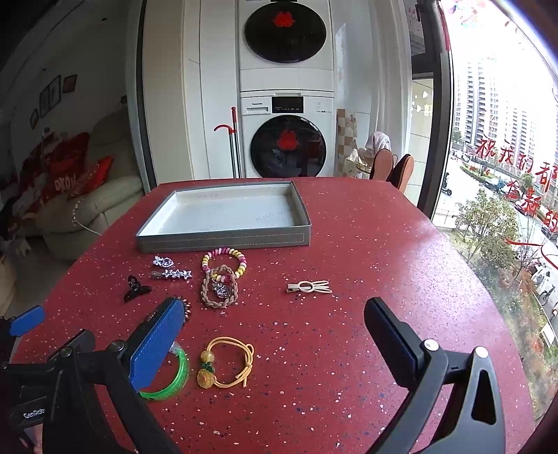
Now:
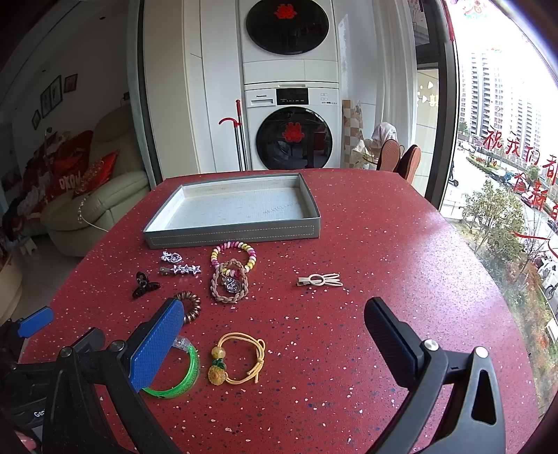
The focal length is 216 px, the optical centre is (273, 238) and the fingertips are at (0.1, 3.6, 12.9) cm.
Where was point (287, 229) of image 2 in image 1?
[278, 236]
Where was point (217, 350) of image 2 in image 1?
[206, 353]
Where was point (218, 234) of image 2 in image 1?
[209, 240]
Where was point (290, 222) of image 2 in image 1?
[281, 230]
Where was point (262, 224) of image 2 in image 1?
[253, 231]
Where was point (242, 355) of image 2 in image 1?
[231, 359]
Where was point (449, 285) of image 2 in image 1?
[439, 292]
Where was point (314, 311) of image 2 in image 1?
[302, 317]
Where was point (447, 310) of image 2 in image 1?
[437, 317]
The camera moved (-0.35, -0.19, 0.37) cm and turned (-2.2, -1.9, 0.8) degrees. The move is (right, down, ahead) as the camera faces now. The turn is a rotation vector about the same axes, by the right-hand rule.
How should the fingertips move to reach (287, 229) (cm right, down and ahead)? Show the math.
In image 1: (278, 236)
Lens distortion: small
Corrected for the turn = (278, 236) rotated by (2.2, 1.9, -0.8) degrees = (285, 228)
Disparity in x = 285 - 287 = -2 px, too small to triangulate
Depth ≈ 31.7 cm
Right of the camera = (x - centre x) × depth / focal length = (287 - 273) × 31.7 / 216 = 2.1 cm
Down from the camera = (y - centre y) × depth / focal length = (229 - 238) × 31.7 / 216 = -1.3 cm
From the fingertips = (right, down, depth) - fingertips = (2.1, -1.3, 31.7) - (0.1, 3.6, 12.9) = (2.0, -4.9, 18.8) cm
If I closed now, would that point be between the fingertips? no
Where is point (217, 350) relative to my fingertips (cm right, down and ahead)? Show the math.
In image 1: (206, 353)
Lens distortion: too large to triangulate
Depth ≈ 17.9 cm
Right of the camera ≈ -5.3 cm
Down from the camera ≈ 10.5 cm
From the fingertips = (right, down, depth) - fingertips = (-5.3, 10.5, 17.9) - (0.1, 3.6, 12.9) = (-5.4, 6.9, 5.0) cm
If I closed now, would that point be between the fingertips? no
